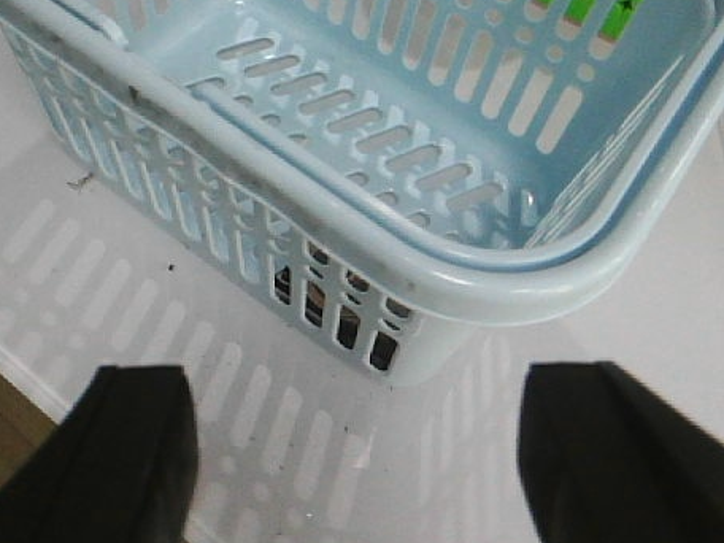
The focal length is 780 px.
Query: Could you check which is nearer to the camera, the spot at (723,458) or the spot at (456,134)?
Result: The spot at (723,458).
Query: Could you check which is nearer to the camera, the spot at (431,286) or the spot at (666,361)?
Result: The spot at (431,286).
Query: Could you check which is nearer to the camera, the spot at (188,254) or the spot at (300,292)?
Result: The spot at (300,292).
